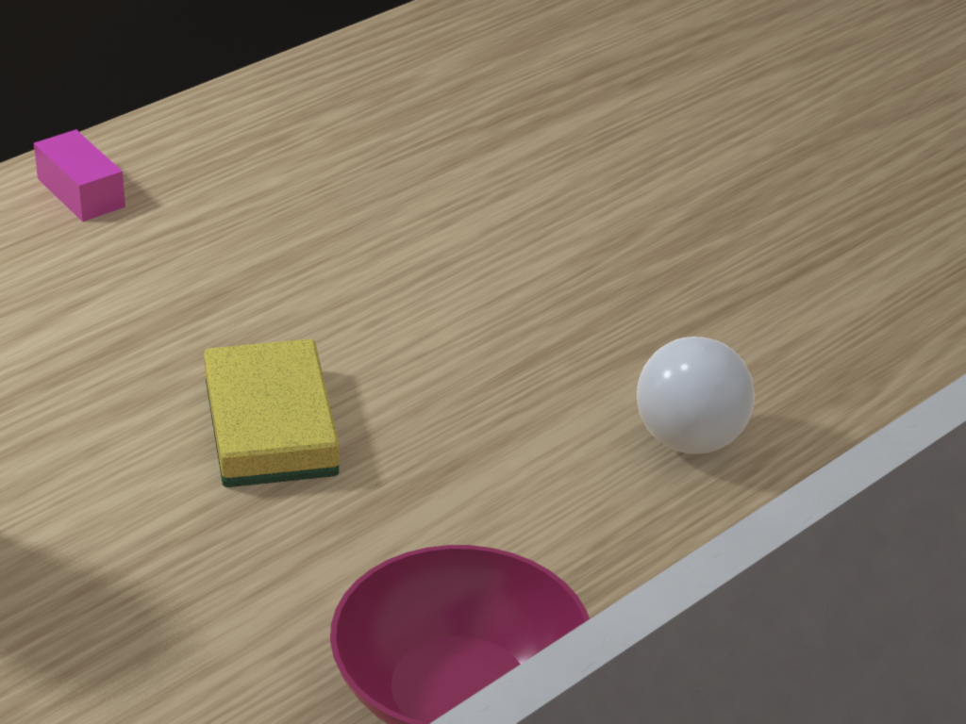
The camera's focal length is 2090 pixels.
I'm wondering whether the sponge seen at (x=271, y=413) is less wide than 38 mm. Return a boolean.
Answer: false
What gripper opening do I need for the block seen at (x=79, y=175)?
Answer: 42 mm
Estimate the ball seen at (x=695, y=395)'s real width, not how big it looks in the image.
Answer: 65 mm
